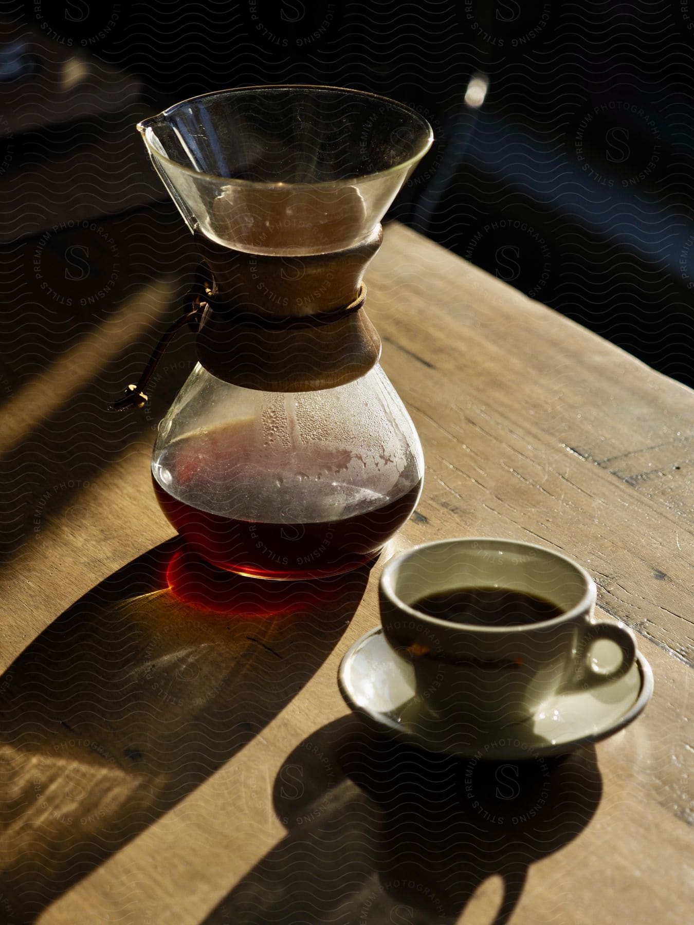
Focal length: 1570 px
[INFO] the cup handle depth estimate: 68.3cm
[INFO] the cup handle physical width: 2.4cm
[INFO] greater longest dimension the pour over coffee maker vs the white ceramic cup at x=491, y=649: the pour over coffee maker
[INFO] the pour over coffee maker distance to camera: 74.2cm
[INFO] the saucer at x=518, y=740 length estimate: 12.9cm
